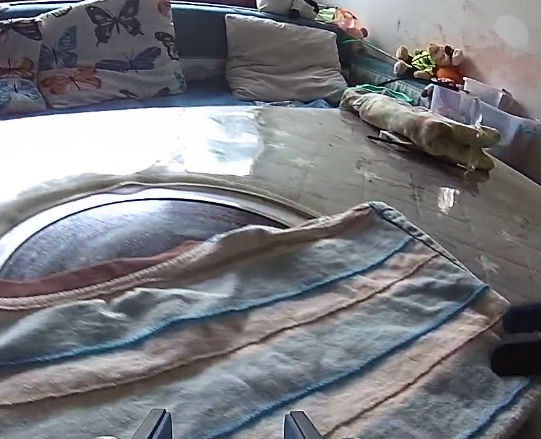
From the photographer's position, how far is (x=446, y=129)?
596 millimetres

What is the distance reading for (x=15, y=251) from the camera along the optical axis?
27.6 centimetres

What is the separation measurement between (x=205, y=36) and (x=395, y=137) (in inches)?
65.47

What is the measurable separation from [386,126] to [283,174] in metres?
0.267

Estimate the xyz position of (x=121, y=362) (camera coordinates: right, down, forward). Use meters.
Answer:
(-0.069, 0.065, 0.206)

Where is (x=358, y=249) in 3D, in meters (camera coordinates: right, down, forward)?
(0.062, 0.020, 0.333)

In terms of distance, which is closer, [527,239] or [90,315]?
[90,315]

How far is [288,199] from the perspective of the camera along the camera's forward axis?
1.321 ft

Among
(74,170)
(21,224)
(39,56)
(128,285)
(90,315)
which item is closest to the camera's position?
(90,315)

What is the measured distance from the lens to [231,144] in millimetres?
501

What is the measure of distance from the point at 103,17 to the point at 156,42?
0.247m

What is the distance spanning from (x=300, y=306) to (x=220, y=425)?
103 mm

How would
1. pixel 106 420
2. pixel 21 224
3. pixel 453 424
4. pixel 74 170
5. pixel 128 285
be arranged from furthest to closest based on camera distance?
pixel 74 170
pixel 21 224
pixel 128 285
pixel 453 424
pixel 106 420

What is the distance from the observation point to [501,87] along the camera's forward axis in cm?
194.5

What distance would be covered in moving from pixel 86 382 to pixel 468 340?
0.670 feet

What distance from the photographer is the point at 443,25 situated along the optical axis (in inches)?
84.72

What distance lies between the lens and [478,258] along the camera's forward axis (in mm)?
387

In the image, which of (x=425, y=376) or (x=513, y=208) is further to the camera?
(x=513, y=208)

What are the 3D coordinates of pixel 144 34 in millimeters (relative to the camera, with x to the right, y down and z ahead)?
(-489, -771, 1797)

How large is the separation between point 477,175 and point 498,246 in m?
0.212

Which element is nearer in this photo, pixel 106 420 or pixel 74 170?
pixel 106 420

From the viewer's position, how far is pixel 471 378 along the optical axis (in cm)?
22.7

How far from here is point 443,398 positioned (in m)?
0.214
